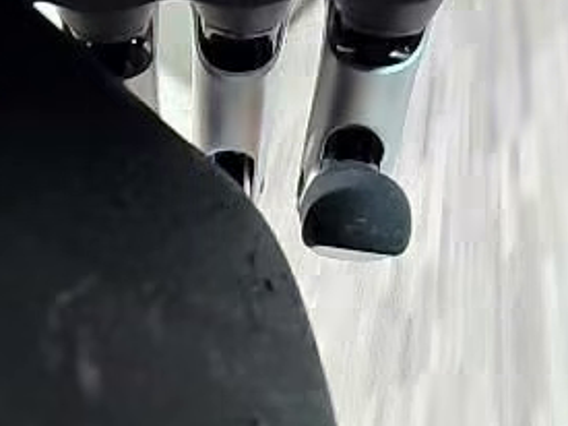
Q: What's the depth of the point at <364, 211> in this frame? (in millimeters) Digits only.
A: 136
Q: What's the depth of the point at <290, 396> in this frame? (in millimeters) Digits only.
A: 64
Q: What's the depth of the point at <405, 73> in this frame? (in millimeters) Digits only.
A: 136
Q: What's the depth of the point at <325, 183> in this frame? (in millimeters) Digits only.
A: 140
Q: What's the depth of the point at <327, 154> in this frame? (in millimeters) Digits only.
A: 145
